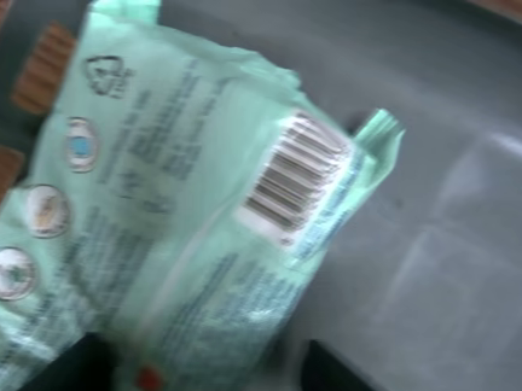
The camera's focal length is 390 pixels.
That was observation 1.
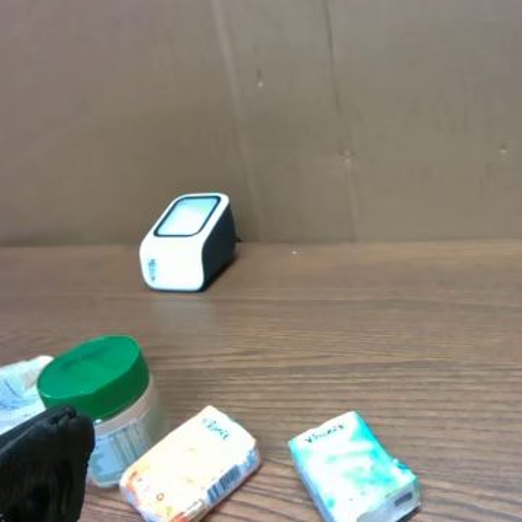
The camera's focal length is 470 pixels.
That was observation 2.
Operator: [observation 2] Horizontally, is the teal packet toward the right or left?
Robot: right
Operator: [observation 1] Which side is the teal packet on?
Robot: left
